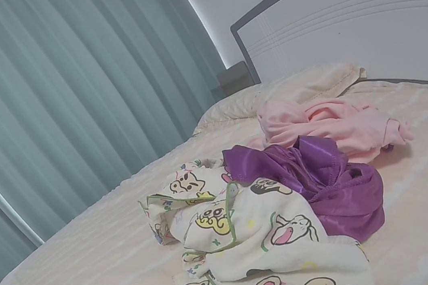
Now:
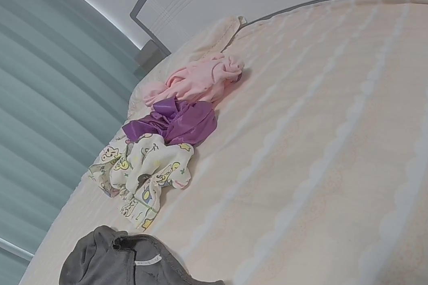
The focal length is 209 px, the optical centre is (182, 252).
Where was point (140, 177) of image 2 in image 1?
[254, 268]
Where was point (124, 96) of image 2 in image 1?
[195, 112]
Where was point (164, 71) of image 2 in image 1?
[265, 97]
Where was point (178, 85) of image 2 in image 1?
[332, 124]
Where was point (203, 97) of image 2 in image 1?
[360, 157]
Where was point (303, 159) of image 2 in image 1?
out of view
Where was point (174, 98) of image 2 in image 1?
[330, 143]
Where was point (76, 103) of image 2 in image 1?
[142, 100]
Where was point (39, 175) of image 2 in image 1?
[78, 161]
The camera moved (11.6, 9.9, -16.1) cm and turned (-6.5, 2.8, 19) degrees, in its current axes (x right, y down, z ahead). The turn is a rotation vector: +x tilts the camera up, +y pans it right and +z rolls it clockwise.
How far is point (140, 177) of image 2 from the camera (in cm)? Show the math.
Same point in image 1: (254, 268)
Lens distortion: small
Corrected for the turn = (254, 268) rotated by (6.5, -2.8, -19) degrees = (241, 222)
Shift in x = 241 - 140 = 101 px
Pixels from centre = 241 - 182 = 59 px
Depth = (focal length × move right - pixels from centre × move ahead) / shift = (209 × 11.6 - 59 × (-16.1)) / 101 = (2424.4 - (-949.9)) / 101 = 3374.3 / 101 = 33.4 cm
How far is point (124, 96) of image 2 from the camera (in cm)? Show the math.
Same point in image 1: (195, 112)
Lens distortion: too large to triangulate
Estimated depth ≈ 131.6 cm
